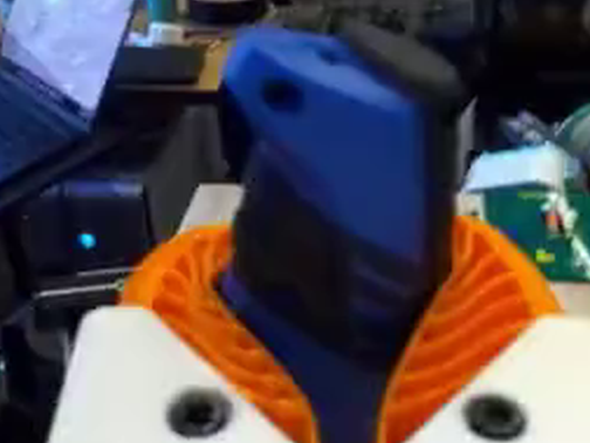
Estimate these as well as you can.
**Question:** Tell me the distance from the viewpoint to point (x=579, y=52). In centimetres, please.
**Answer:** around 261.3 centimetres

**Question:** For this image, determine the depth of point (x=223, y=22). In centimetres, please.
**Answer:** around 171.1 centimetres

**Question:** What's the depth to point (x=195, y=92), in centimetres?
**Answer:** around 148.1 centimetres

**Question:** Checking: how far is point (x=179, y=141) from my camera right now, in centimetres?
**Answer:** around 173.7 centimetres

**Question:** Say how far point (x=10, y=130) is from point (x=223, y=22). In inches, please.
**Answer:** around 25.7 inches

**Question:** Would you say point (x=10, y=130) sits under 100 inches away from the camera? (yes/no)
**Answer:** yes

